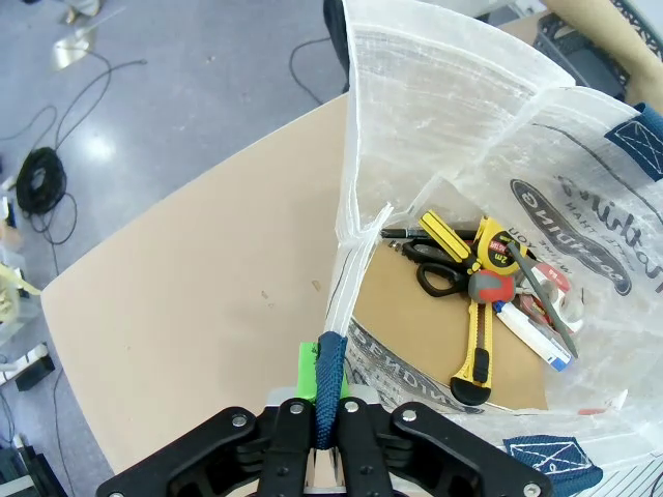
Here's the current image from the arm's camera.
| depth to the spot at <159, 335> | 40.8 cm |
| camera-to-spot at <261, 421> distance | 10.0 cm |
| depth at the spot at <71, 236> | 141.3 cm |
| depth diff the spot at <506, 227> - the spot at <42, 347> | -102.0 cm |
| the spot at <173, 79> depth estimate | 148.2 cm |
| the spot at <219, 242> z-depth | 41.9 cm |
